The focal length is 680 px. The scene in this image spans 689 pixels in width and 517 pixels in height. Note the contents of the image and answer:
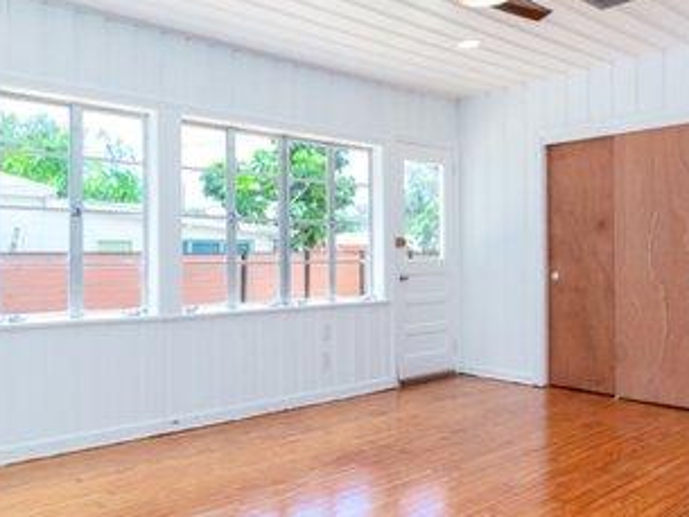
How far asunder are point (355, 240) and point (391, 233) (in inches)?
13.2

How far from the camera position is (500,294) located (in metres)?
6.47

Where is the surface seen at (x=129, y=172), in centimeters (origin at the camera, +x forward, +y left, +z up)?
(445, 144, 57)

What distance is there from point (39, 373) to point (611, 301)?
14.5ft

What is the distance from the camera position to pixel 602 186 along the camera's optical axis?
5.84 m

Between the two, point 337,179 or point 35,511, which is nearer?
point 35,511

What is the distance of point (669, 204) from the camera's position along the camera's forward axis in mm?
5423

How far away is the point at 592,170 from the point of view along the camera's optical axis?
232 inches

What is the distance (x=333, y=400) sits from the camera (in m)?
5.56

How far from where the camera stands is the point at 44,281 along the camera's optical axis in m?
4.01

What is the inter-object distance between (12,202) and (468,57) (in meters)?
3.46

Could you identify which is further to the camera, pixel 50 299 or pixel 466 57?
pixel 466 57

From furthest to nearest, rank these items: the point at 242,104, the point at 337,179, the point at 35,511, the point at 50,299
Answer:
the point at 337,179 > the point at 242,104 > the point at 50,299 > the point at 35,511

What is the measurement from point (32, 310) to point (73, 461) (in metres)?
0.93

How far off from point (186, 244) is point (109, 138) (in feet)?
2.93

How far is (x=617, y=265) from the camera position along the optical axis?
18.8 feet

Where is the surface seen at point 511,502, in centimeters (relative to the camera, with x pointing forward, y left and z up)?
(331, -79, -116)

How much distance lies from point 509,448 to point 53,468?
2.70 m

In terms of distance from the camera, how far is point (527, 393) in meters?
5.86

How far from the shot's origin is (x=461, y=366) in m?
6.76

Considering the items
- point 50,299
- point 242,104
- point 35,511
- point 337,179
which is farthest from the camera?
point 337,179

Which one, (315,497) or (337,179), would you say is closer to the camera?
(315,497)

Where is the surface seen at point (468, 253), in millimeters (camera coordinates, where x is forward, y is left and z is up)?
(6731, -1186, 43)
